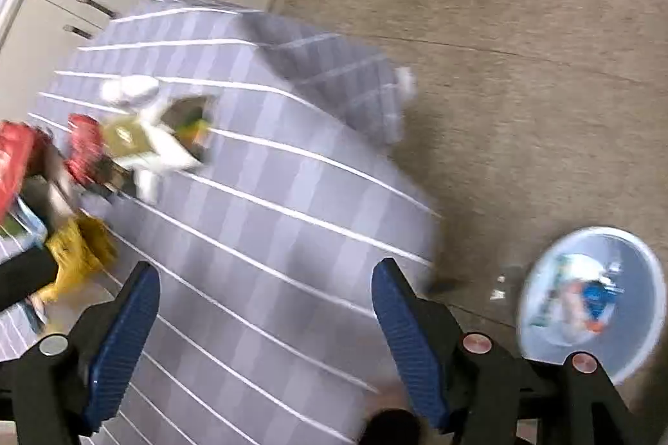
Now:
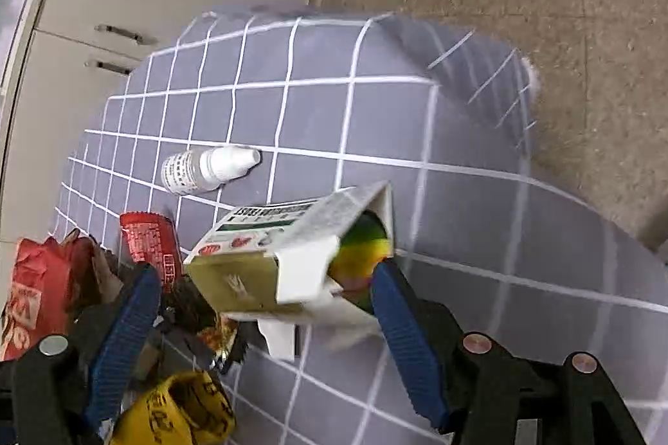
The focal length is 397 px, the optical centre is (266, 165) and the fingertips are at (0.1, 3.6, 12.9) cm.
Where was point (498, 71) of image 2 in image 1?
[356, 65]
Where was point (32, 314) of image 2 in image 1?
[0, 170]
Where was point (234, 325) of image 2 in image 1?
[124, 173]
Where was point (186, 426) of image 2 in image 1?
[82, 251]
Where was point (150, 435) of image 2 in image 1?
[57, 259]
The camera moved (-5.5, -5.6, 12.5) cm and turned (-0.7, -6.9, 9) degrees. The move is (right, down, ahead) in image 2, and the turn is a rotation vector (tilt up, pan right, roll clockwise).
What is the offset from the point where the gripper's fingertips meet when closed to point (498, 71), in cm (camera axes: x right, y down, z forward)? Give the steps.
Match in image 1: (356, 65)
Lens distortion: too large to triangulate
Estimated depth ≈ 27.1 cm
Right of the camera ≈ 18.5 cm
Down from the camera ≈ -7.5 cm
From the fingertips = (right, down, depth) - fingertips = (18.5, -7.5, 27.1) - (0.1, 3.6, 12.9) = (18.4, -11.1, 14.2) cm
Between the fingers? no
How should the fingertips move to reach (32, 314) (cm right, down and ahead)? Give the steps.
Match in image 1: (0, 170)
Lens distortion: too large to triangulate
Estimated depth ≈ 19.7 cm
Right of the camera ≈ -14.1 cm
Down from the camera ≈ 9.0 cm
From the fingertips = (right, down, depth) - fingertips = (-14.1, 9.0, 19.7) - (0.1, 3.6, 12.9) = (-14.2, 5.4, 6.8) cm
Between the fingers? no
